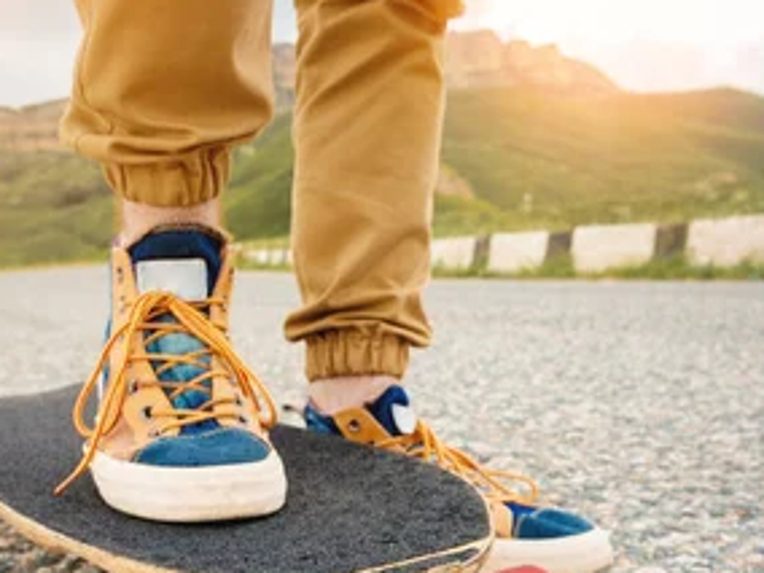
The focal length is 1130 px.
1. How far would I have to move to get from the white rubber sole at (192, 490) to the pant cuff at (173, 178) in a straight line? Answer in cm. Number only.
21.7
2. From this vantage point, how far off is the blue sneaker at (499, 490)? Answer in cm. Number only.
78.6
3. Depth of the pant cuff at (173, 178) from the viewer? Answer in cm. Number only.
71.4
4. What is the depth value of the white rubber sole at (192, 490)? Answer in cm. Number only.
61.9
